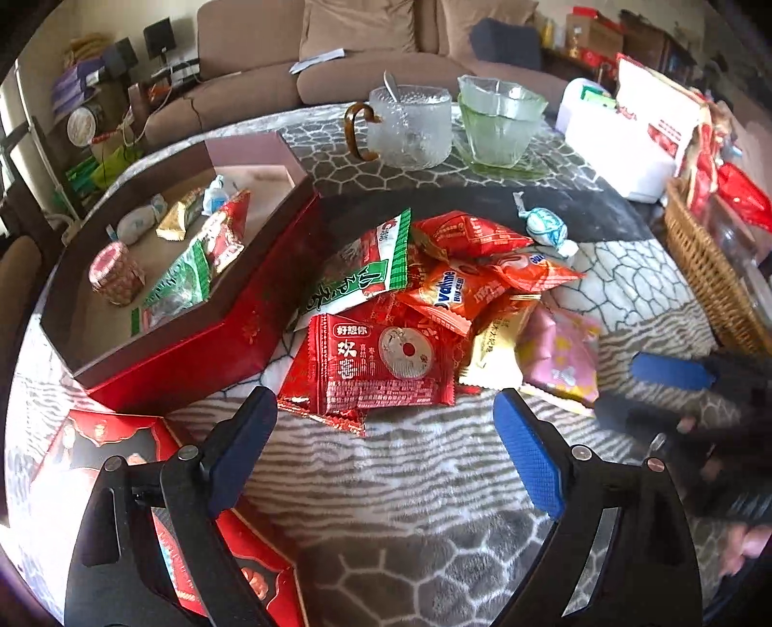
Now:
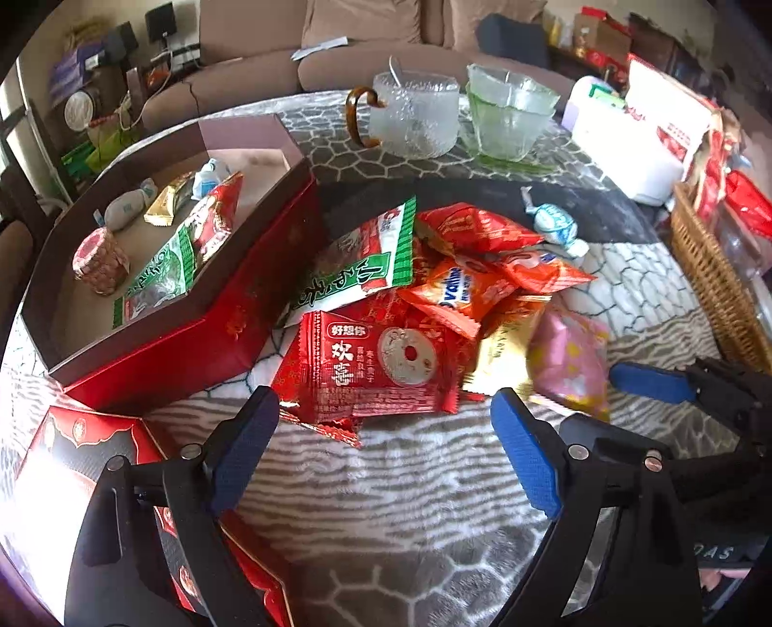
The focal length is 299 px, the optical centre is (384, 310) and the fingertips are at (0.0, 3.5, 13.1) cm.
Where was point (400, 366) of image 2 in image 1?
[399, 361]
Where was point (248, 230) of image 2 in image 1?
[259, 243]
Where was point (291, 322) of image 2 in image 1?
[300, 326]
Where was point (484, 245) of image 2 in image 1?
[476, 250]
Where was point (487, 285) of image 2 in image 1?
[479, 286]
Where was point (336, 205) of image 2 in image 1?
[339, 216]
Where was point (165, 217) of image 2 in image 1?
[177, 231]
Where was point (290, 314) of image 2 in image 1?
[299, 318]
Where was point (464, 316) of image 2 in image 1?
[457, 315]
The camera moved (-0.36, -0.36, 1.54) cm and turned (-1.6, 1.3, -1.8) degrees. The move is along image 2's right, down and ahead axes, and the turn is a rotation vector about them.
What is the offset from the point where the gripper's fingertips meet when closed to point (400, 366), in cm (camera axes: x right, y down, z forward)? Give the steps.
Same point in image 1: (399, 361)
Lens distortion: small
Corrected for the turn = (399, 361) rotated by (1.6, -1.3, 1.8) degrees = (391, 353)
Parallax in y = 353 - 366 = -13 px
Pixels from centre = 353 - 310 = 43 px
Depth = (focal length * move down - pixels from centre * move ahead) / parallax = (299 * (-0.36) - 43 * 1.54) / (-13) = (-107.64 - 66.22) / (-13) = -173.86 / (-13) = 13.4 cm
Right of the camera = (x - centre x) * depth / focal length = (400 - 384) * 13.4 / 299 = 0.7 cm
Down from the camera = (y - centre y) * depth / focal length = (366 - 310) * 13.4 / 299 = 2.5 cm
Offset = (right, down, depth) - fingertips = (0.7, 2.5, 13.4) - (0.0, 3.5, 13.1) = (0.7, -1.0, 0.3) cm
Is that point where the fingertips would close? maybe
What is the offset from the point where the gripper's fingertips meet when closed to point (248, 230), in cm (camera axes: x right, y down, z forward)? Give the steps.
Same point in image 1: (259, 243)
Lens distortion: too large to triangulate
Depth by eye ~ 12.6 cm
Right of the camera ~ -6.3 cm
Down from the camera ~ -3.8 cm
Offset = (right, down, depth) - fingertips = (-6.3, -3.8, 12.6) - (0.0, 3.5, 13.1) = (-6.3, -7.3, -0.5) cm
Is that point where the fingertips would close? no
